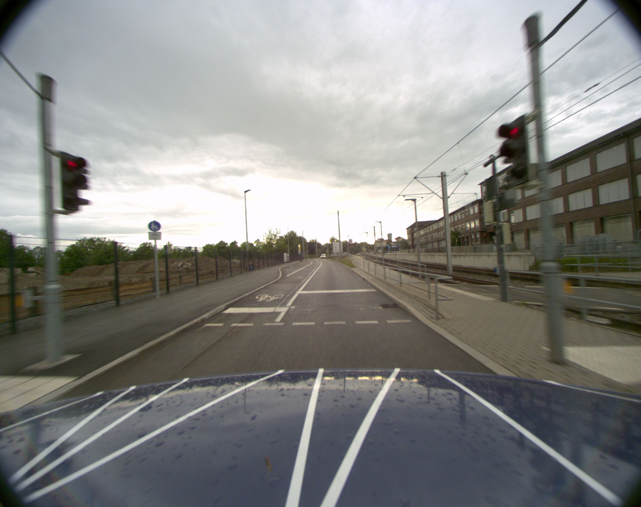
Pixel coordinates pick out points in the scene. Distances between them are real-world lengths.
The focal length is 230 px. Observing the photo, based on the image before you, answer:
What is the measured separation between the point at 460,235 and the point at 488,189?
246 ft

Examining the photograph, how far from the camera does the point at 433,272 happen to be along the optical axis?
1689 centimetres

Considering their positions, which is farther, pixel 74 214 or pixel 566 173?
pixel 566 173

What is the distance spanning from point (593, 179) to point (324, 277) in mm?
42216

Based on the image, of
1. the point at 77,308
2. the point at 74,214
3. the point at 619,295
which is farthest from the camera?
the point at 77,308

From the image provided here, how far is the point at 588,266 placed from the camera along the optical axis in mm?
10721

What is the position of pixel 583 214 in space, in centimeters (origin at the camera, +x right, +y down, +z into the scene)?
(3797, -605, 3273)

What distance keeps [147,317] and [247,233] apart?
16999 millimetres

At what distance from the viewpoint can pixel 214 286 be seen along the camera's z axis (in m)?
12.6

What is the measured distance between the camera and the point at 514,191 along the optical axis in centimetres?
293

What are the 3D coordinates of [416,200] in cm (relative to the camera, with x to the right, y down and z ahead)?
(519, -302, 1232)

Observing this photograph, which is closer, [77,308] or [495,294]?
[495,294]

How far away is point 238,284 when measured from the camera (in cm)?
1312

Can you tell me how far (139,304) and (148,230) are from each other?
2.73m

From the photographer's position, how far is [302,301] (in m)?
8.08

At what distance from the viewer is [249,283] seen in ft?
43.4

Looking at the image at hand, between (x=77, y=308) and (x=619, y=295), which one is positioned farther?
(x=77, y=308)

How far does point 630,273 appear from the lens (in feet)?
35.2

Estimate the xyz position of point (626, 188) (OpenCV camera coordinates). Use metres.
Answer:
(37.36, -8.30, 27.63)

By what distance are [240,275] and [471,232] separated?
66270mm

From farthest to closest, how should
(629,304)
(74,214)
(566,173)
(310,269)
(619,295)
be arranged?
1. (566,173)
2. (310,269)
3. (619,295)
4. (629,304)
5. (74,214)

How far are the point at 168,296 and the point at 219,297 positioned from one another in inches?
102

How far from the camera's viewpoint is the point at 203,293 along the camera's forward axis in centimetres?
1016
